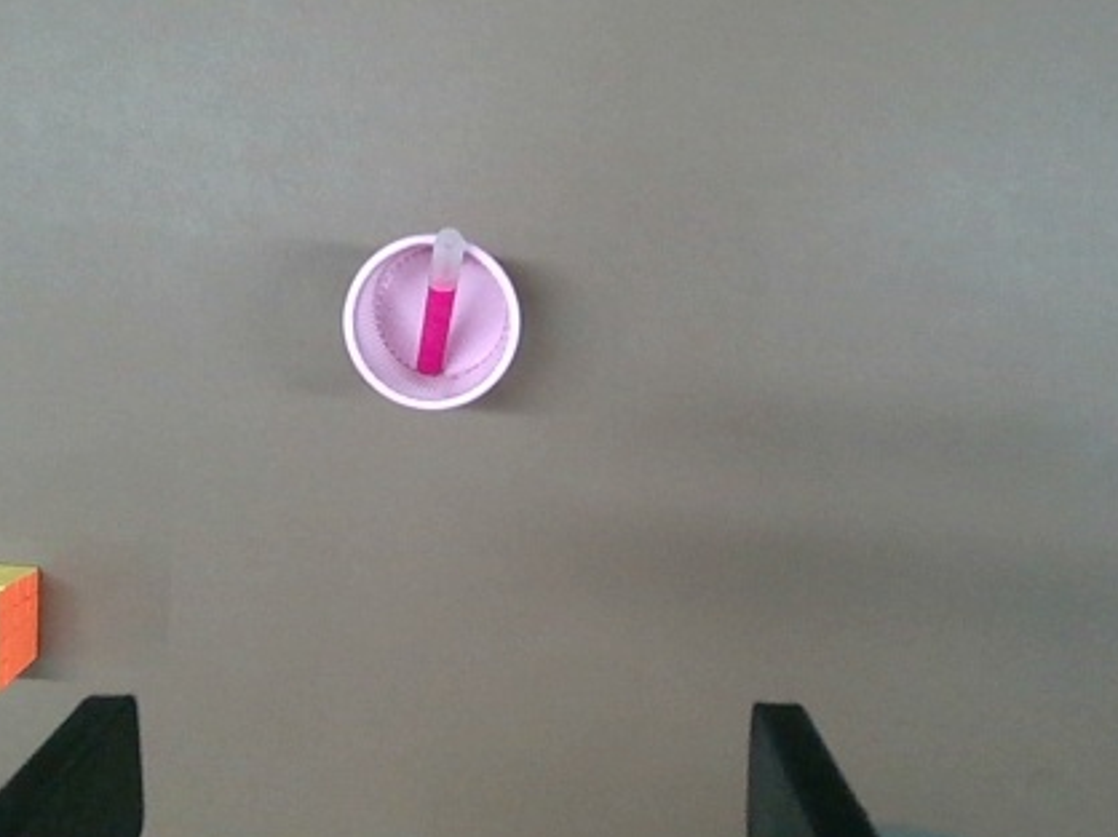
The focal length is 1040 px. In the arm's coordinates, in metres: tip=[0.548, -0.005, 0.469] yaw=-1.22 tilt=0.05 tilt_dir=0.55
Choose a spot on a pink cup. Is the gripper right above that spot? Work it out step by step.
Pink cup: pixel (370, 327)
Spot straight below the gripper: (503, 441)
Error right in the image: about -0.072 m
Error up in the image: about 0.071 m
Image right, in the arm's axes = (cos(yaw), sin(yaw)) = (cos(-1.22), sin(-1.22)) = (0.344, -0.939)
Image up, in the arm's axes = (-sin(yaw), cos(yaw)) = (0.939, 0.344)
Move = error right * image right + error up * image up = -0.072 * (0.344, -0.939) + 0.071 * (0.939, 0.344) = (0.042, 0.092) m
New position = tip + move = (0.548, -0.005) + (0.042, 0.092) = (0.590, 0.087) m
Length of the move = sqrt(0.042^2 + 0.092^2) = 0.101 m
Lined up (within 0.02 m)? 0.101 >= 0.02, so no
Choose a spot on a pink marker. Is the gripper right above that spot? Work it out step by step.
Pink marker: pixel (445, 252)
Spot straight below the gripper: (503, 441)
Error right in the image: about -0.025 m
Error up in the image: about 0.107 m
Image right, in the arm's axes = (cos(yaw), sin(yaw)) = (cos(-1.22), sin(-1.22)) = (0.344, -0.939)
Image up, in the arm's axes = (-sin(yaw), cos(yaw)) = (0.939, 0.344)
Move = error right * image right + error up * image up = -0.025 * (0.344, -0.939) + 0.107 * (0.939, 0.344) = (0.092, 0.060) m
New position = tip + move = (0.548, -0.005) + (0.092, 0.060) = (0.640, 0.055) m
Length of the move = sqrt(0.092^2 + 0.060^2) = 0.110 m
Lined up (within 0.02 m)? 0.110 >= 0.02, so no
